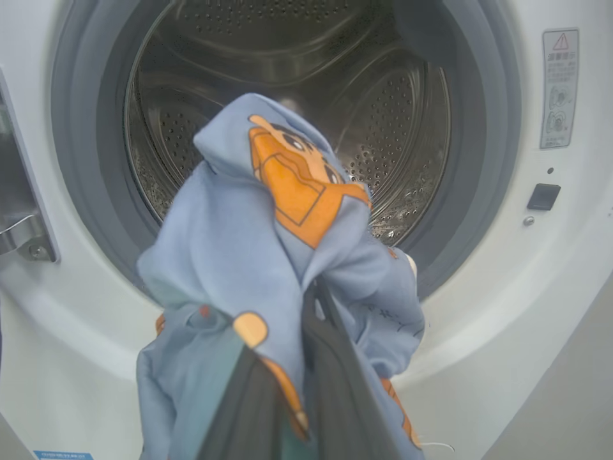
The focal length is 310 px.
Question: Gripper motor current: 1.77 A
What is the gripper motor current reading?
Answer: 1.77 A

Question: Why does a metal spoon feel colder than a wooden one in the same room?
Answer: Metal conducts heat away from your hand faster than wood does.

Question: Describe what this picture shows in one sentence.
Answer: A gripper holds a crumpled light blue cloth with an orange cartoon print in front of the open drum of a white front-loading washing machine.

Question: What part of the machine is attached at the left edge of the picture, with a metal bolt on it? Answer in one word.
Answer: Hinge

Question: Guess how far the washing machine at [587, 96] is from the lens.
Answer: 0.221 m.

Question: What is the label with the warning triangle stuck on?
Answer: The washing machine's white front

